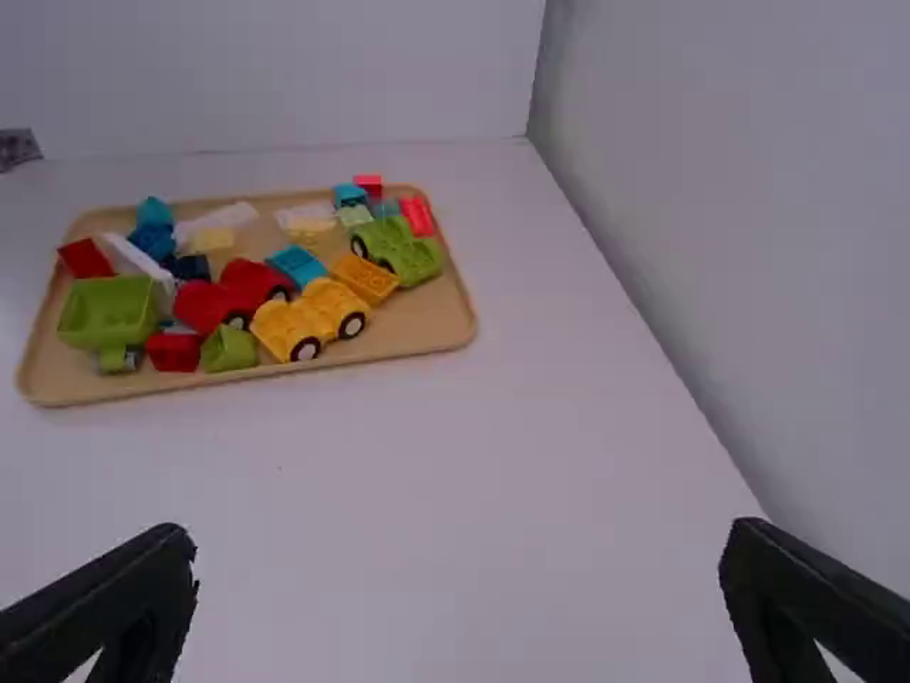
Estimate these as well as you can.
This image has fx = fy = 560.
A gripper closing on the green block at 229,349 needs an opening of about 4.6 cm.
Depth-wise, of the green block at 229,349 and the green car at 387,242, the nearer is the green block.
